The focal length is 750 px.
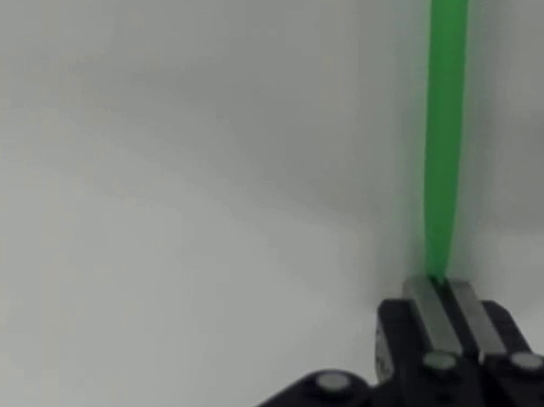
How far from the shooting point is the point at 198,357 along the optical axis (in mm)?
175

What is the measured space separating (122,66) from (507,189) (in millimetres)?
90

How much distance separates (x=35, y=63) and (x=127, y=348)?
6.9 cm

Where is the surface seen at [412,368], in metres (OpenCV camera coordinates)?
(0.023, 0.027, 0.122)

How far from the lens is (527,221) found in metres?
0.164

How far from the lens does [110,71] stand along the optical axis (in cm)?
17.1

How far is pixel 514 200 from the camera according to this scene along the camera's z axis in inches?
6.46

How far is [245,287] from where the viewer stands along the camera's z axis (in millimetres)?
172

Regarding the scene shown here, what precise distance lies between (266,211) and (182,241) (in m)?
0.021

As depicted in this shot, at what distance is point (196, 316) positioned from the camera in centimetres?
17.4

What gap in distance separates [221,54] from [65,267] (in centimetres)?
6.1

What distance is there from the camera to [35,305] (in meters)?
0.178

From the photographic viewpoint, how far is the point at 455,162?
159mm

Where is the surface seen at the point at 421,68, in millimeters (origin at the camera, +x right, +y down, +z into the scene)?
(33, -30, 164)

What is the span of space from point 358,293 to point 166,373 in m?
0.049

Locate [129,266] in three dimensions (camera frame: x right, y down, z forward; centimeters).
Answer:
(-3.3, 1.5, 17.5)

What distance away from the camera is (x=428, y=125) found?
0.159 meters

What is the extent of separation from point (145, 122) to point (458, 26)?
71 millimetres
